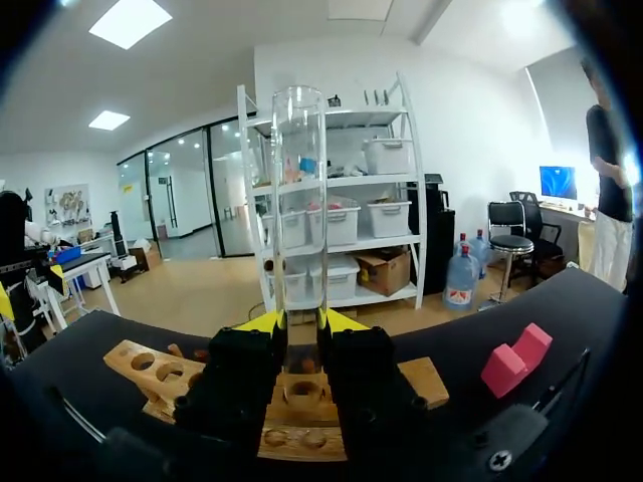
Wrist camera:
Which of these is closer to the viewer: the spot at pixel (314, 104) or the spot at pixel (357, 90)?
The closer one is the spot at pixel (314, 104).
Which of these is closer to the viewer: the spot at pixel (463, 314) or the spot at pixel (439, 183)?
The closer one is the spot at pixel (463, 314).
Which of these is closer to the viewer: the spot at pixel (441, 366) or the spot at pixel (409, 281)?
The closer one is the spot at pixel (441, 366).
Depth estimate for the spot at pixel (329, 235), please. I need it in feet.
Estimated at 4.3 feet.
